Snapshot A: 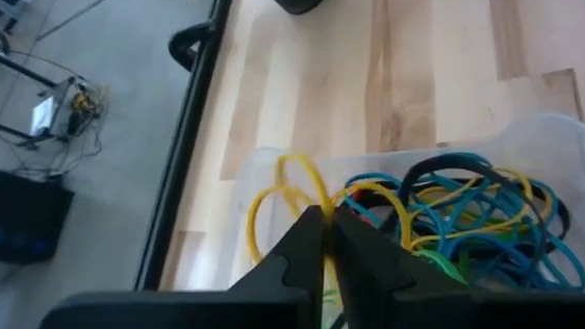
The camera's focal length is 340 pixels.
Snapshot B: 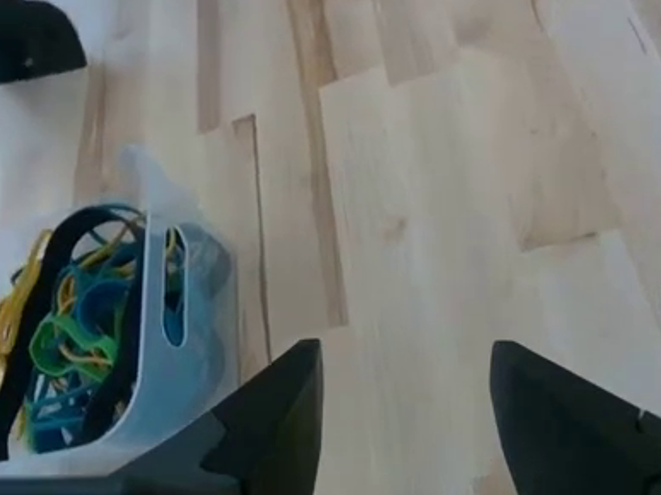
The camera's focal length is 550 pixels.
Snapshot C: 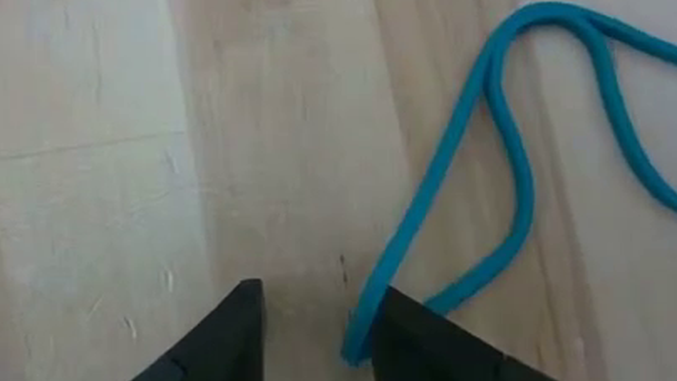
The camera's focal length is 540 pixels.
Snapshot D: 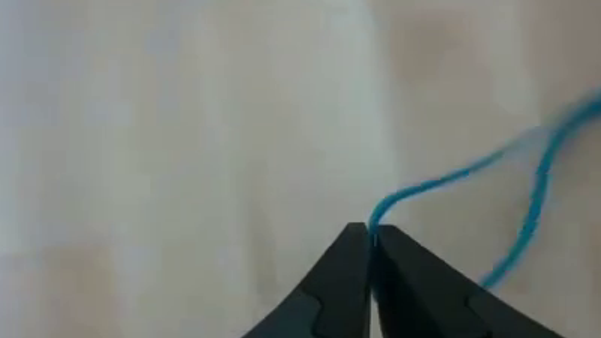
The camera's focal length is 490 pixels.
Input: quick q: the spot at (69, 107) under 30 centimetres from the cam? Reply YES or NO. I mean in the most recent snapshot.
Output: YES
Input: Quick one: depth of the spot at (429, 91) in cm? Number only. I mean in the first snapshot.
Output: 26.8
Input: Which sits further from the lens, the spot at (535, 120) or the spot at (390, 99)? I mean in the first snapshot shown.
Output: spot at (390, 99)
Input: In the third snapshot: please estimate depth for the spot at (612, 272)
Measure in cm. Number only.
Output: 11.6
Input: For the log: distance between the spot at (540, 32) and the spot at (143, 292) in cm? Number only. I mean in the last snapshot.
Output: 14.1
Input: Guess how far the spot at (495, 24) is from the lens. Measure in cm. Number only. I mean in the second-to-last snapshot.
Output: 11.7
